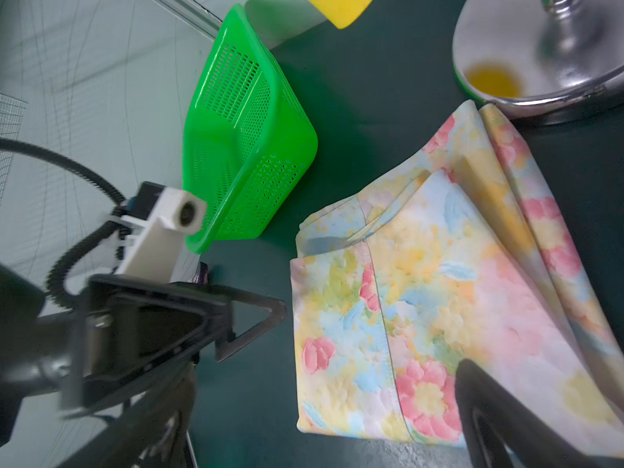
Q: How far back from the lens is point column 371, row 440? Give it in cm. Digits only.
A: 22.6
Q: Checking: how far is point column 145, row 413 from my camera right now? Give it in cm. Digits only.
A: 7.5
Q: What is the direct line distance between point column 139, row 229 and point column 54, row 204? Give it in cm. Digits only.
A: 48.4
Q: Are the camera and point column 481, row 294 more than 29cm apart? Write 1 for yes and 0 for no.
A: 0
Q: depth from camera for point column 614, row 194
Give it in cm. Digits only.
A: 14.9
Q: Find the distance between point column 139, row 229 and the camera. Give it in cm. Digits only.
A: 20.4
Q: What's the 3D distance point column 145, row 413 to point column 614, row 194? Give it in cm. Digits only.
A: 24.4
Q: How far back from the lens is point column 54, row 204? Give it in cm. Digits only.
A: 51.5
